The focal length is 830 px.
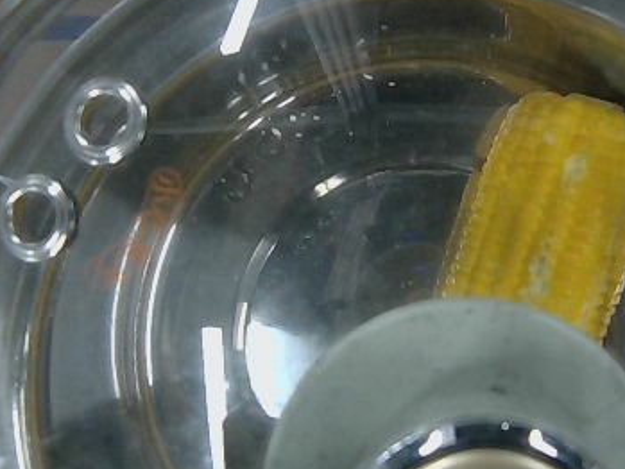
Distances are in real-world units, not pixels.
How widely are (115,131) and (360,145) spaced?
92 mm

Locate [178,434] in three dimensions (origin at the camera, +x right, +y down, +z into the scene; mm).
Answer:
(-42, 63, 266)

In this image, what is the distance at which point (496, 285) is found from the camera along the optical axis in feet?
0.765

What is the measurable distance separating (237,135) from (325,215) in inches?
1.93

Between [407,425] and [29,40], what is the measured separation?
4.63 inches

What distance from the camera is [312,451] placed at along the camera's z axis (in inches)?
6.30

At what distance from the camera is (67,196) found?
211 millimetres

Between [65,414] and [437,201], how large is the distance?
0.134 m

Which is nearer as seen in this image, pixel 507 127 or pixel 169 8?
pixel 169 8

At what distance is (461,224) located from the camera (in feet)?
0.887

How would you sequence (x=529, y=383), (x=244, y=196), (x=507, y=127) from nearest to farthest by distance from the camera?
(x=529, y=383) < (x=507, y=127) < (x=244, y=196)

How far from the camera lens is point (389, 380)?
0.513 feet

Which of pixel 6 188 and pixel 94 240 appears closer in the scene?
pixel 6 188

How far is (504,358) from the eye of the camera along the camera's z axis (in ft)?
0.503

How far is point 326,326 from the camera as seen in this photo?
0.282 metres

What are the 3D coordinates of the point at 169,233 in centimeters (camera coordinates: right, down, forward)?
(-4.3, 0.0, 25.9)

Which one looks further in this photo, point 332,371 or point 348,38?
point 348,38

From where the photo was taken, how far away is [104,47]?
19.8 cm

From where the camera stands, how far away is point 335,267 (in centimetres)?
28.6

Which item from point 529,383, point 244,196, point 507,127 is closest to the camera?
point 529,383

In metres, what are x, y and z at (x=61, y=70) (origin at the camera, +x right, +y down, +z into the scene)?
(-0.056, -0.037, 0.196)

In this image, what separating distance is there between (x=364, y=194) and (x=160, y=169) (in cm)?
7.7

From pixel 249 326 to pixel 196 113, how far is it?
0.087 meters
